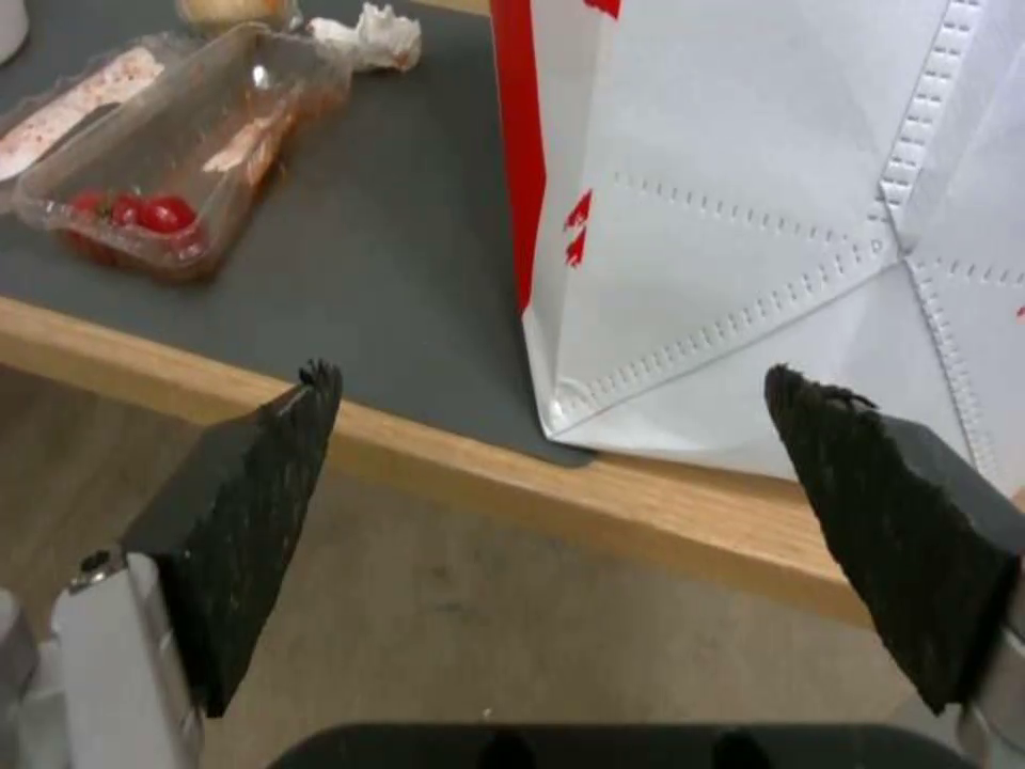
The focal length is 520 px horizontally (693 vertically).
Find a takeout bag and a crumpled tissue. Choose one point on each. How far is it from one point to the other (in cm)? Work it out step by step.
Takeout bag: at (768, 214), depth: about 16.5 cm
Crumpled tissue: at (369, 32), depth: about 39.7 cm
Difference across the image: about 25.1 cm
Depth difference = 39.7 - 16.5 = 23.2 cm
Straight-line distance = sqrt(difference across the image^2 + depth difference^2) = sqrt(25.1^2 + 23.2^2) = 34.2 cm
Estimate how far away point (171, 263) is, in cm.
24.7
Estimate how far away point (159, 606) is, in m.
0.066
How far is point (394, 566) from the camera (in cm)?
101.7
